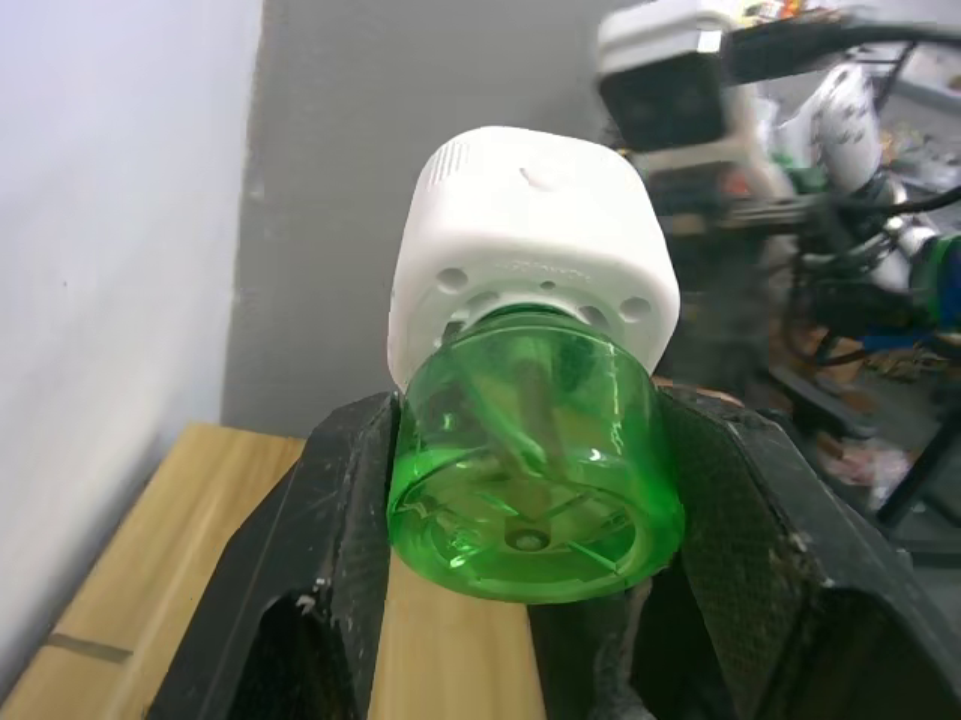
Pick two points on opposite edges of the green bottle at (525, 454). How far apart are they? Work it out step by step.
Physical size ≈ 4.0 cm
Edge pixels: (395, 454), (668, 454)
Apparent size = 668 - 395 = 273 px
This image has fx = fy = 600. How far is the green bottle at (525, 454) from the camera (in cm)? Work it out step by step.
Depth = focal length * physical size / apparent size = 600 * 4.0 / 273 = 8.8 cm
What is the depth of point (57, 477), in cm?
32.7
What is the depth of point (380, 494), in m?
0.083
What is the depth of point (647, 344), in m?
0.106
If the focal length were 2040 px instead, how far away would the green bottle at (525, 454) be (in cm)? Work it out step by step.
Depth = focal length * physical size / apparent size = 2040 * 4.0 / 273 = 29.9 cm
